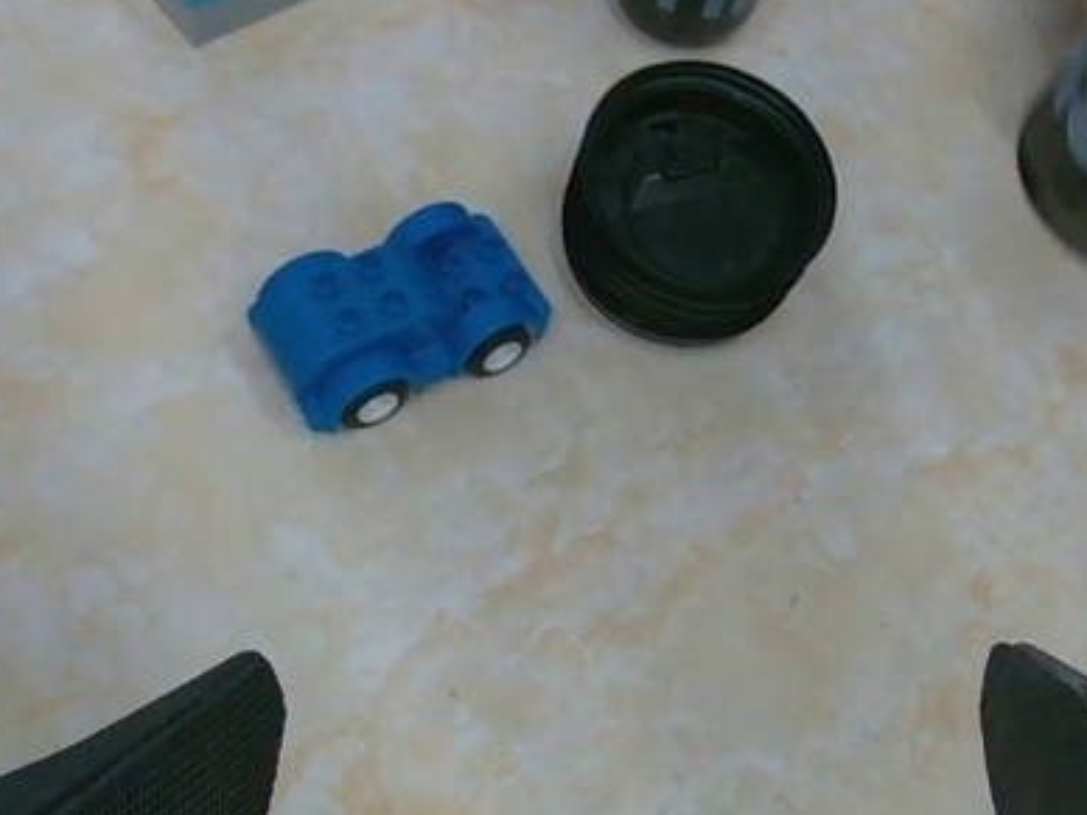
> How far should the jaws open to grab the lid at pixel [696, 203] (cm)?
Approximately 8.9 centimetres
